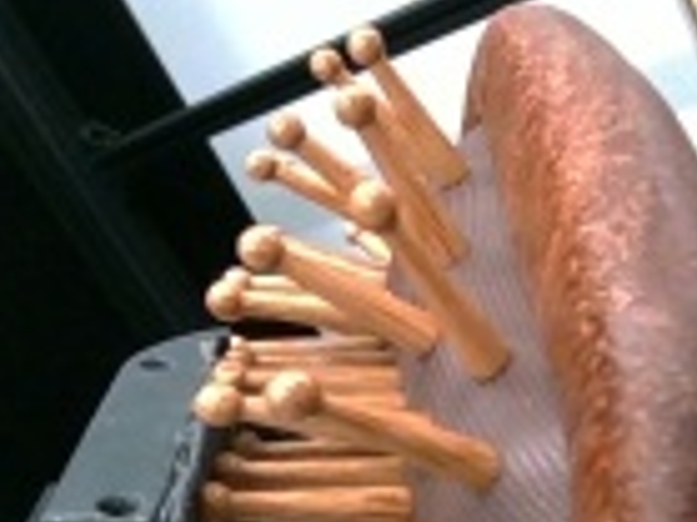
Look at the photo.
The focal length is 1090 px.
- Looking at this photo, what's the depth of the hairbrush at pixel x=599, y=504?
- About 6.9 cm
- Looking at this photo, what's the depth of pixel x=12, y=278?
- About 144.9 cm
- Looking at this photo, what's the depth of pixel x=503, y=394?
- About 8.8 cm
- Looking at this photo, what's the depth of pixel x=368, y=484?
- About 9.9 cm
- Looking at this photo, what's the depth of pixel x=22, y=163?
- About 142.9 cm
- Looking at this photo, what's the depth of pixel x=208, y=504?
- About 9.1 cm
